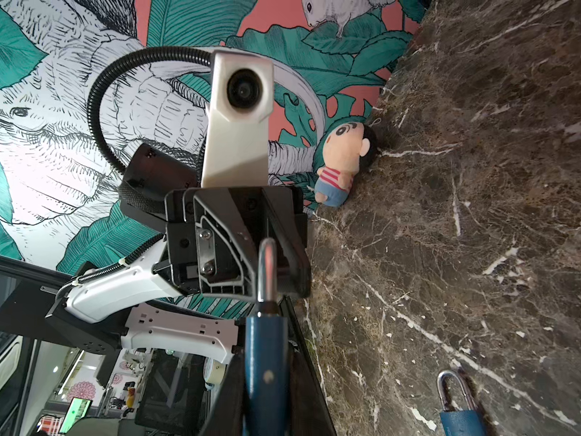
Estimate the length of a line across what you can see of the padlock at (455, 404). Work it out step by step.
Actual size: about 3.2 cm
Edges: (442, 409), (473, 400)
Apparent size = sqrt((473 - 442)^2 + (409 - 400)^2) = 32 px
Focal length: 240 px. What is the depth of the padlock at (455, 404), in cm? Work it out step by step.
Distance = focal length * actual size / apparent size = 240 * 3.2 / 32 = 24.0 cm
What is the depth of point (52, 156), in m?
0.578
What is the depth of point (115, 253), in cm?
70.7
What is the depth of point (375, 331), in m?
0.376
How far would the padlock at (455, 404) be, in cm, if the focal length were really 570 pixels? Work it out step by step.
Distance = focal length * actual size / apparent size = 570 * 3.2 / 32 = 57.0 cm
